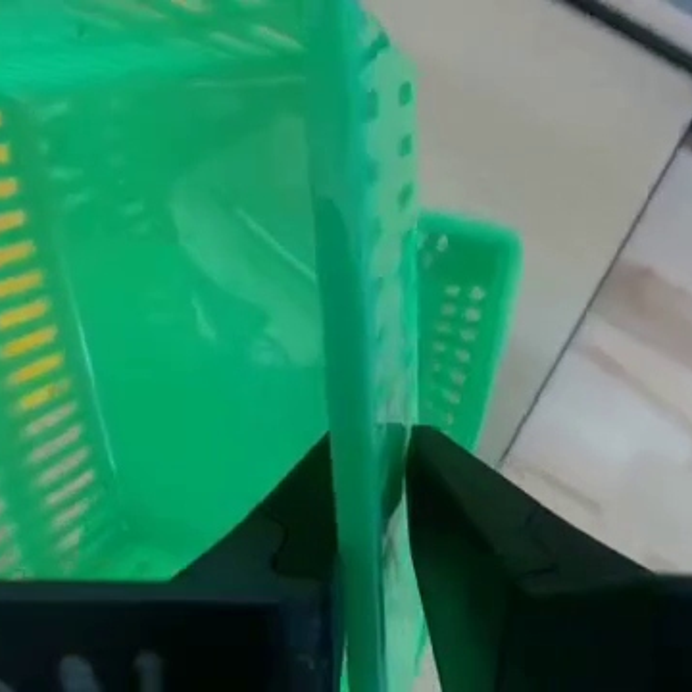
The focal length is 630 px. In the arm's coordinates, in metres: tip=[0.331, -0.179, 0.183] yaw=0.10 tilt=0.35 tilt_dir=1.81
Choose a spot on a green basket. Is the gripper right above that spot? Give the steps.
Green basket: at (60, 202)
Going straight down, the gripper lands at: (362, 383)
Error right in the picture: about -0.094 m
Error up in the picture: about 0.062 m
Picture right, in the arm's axes = (cos(yaw), sin(yaw)) = (cos(0.10), sin(0.10)) = (0.995, 0.100)
Picture up, in the arm's axes = (-sin(yaw), cos(yaw)) = (-0.100, 0.995)
Move = error right * picture right + error up * picture up = -0.094 * (0.995, 0.100) + 0.062 * (-0.100, 0.995) = (-0.100, 0.052) m
New position = tip + move = (0.331, -0.179) + (-0.100, 0.052) = (0.231, -0.127) m
Distance to move = sqrt((-0.100)^2 + 0.052^2) = 0.113 m
Lined up (within 0.02 m)? 0.113 >= 0.02, so no
